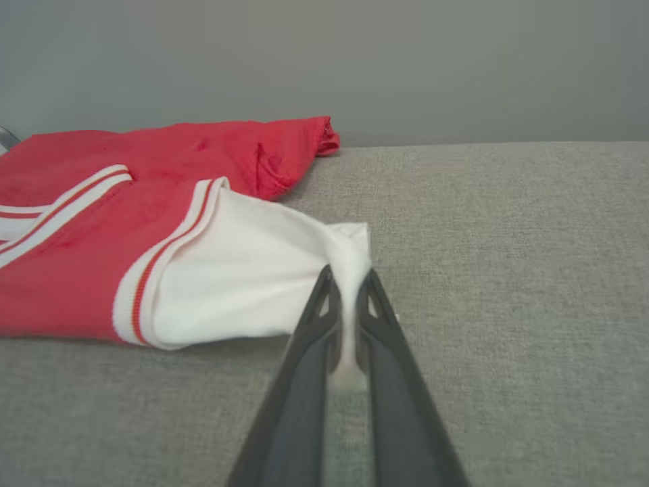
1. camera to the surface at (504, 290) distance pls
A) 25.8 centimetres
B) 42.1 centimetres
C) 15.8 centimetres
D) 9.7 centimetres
C) 15.8 centimetres
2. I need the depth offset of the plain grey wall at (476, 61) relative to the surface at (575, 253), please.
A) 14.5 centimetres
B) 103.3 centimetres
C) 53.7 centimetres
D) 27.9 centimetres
A) 14.5 centimetres
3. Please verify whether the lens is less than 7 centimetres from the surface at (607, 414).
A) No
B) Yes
A) No
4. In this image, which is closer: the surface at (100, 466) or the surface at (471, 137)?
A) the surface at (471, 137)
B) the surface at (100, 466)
B) the surface at (100, 466)
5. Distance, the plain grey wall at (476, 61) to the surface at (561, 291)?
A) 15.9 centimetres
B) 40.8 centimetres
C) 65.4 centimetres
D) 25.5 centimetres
D) 25.5 centimetres
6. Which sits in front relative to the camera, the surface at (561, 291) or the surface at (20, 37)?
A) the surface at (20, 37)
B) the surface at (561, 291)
B) the surface at (561, 291)
